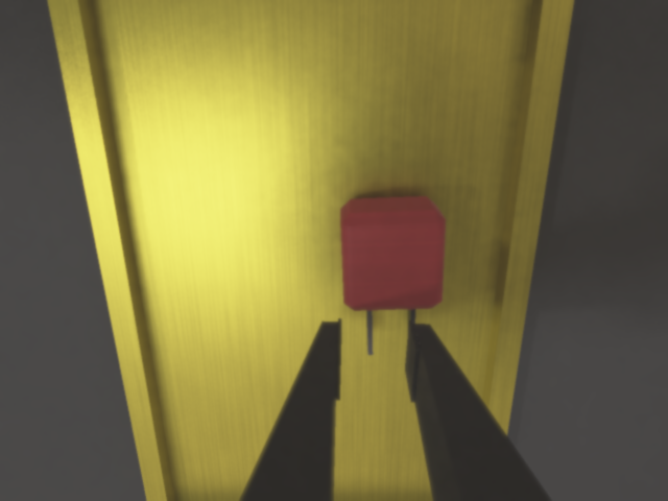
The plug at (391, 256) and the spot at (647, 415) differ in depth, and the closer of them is the plug at (391, 256).
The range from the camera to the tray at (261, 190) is 6 in.
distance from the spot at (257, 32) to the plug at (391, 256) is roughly 3 in
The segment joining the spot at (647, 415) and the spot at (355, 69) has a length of 6 in.
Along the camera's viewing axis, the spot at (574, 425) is 7 in out.
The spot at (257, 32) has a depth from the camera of 5 in.
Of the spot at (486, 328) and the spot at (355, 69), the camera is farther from the spot at (486, 328).
